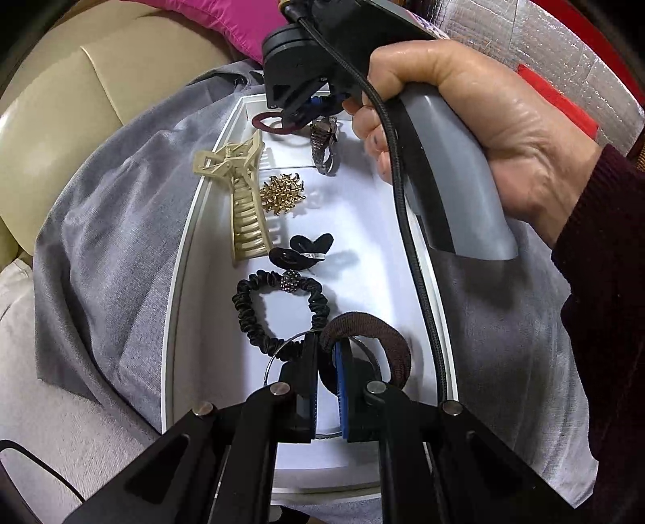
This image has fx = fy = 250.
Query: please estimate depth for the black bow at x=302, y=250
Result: approximately 154 mm
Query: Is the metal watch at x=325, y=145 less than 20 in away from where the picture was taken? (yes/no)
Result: yes
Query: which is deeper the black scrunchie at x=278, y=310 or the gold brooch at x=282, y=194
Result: the gold brooch
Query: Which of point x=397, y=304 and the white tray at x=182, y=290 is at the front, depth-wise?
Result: the white tray at x=182, y=290
